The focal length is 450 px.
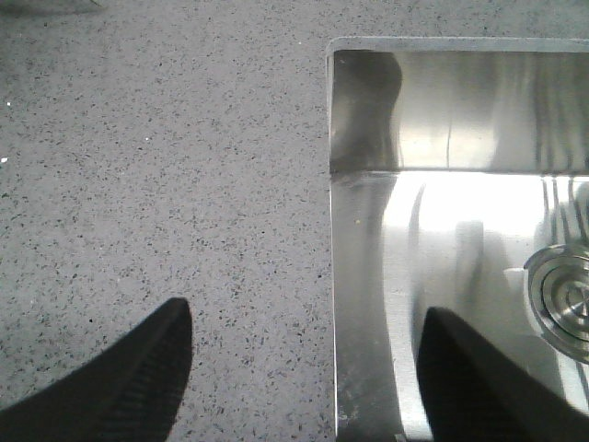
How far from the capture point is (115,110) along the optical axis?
14.13 inches

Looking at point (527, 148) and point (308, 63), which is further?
point (527, 148)

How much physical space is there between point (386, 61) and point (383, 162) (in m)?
0.17

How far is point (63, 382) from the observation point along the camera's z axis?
78mm

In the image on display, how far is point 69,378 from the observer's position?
0.259 ft

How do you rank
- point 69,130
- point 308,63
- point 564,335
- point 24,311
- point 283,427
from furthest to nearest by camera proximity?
1. point 564,335
2. point 308,63
3. point 69,130
4. point 24,311
5. point 283,427

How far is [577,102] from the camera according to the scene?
1.443 feet

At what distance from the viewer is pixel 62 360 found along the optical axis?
0.27m

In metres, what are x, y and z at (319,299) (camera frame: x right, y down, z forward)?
(0.023, 0.061, 0.281)

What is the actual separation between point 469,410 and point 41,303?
27.0 cm

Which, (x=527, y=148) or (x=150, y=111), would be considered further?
(x=527, y=148)

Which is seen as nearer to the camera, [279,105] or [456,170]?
[279,105]

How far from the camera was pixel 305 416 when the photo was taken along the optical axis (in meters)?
0.25

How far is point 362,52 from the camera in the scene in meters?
0.40

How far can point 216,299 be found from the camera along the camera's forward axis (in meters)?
0.28

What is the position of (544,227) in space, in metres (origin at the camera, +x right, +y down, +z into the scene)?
(0.263, 0.028, 0.460)

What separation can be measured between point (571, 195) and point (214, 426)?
1.581 ft

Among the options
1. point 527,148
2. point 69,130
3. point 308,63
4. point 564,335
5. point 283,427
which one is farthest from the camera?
point 527,148

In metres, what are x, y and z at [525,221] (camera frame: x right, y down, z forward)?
(0.227, 0.020, 0.427)

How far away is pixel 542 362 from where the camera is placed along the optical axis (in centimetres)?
44.8

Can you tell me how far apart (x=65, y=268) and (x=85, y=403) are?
0.25 meters

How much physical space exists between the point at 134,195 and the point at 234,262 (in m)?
0.09

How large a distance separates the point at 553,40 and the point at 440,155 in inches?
7.45
